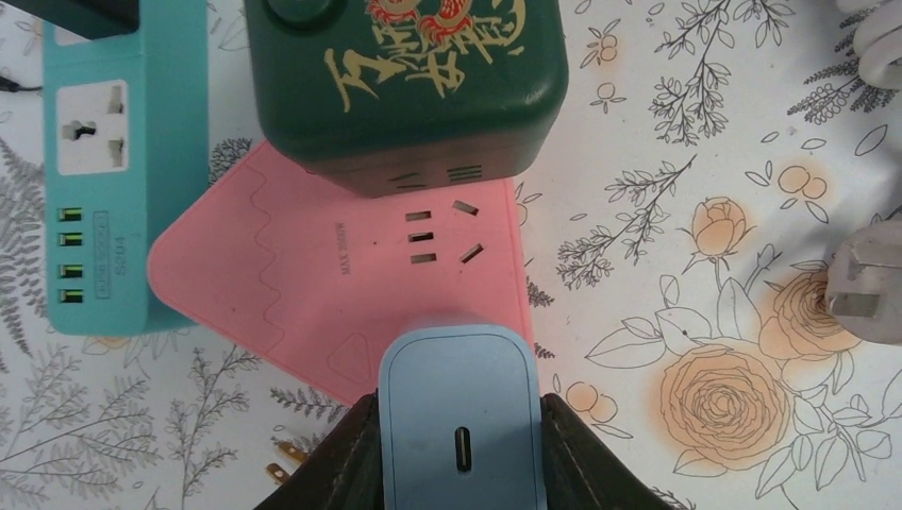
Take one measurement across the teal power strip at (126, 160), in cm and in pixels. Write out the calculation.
Real size ≈ 11.0 cm
Opposite edges: (126, 35), (126, 335)
Size in pixels = 335 − 35 = 300 px
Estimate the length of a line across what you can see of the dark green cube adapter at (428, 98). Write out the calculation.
Real size ≈ 5.4 cm
Opposite edges: (256, 98), (563, 98)
Size in pixels = 563 − 256 = 307 px
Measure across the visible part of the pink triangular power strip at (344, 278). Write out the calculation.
Real size ≈ 10.1 cm
Opposite edges: (152, 249), (527, 306)
Size in pixels = √((527 − 152)² + (306 − 249)²) = 379 px
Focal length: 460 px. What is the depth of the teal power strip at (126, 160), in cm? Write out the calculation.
Depth = focal length × real size / size in pixels = 460 × 11.0 / 300 = 16.9 cm
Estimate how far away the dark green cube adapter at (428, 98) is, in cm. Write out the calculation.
Depth = focal length × real size / size in pixels = 460 × 5.4 / 307 = 8.1 cm
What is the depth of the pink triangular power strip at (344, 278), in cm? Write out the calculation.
Depth = focal length × real size / size in pixels = 460 × 10.1 / 379 = 12.3 cm
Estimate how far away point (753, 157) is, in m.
0.145
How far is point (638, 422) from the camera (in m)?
0.154
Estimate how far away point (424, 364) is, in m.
0.079
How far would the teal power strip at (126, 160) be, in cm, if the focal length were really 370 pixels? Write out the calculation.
Depth = focal length × real size / size in pixels = 370 × 11.0 / 300 = 13.6 cm
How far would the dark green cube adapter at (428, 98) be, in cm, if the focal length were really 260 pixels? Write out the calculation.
Depth = focal length × real size / size in pixels = 260 × 5.4 / 307 = 4.6 cm
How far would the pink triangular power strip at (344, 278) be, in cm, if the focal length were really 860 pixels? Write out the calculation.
Depth = focal length × real size / size in pixels = 860 × 10.1 / 379 = 22.9 cm
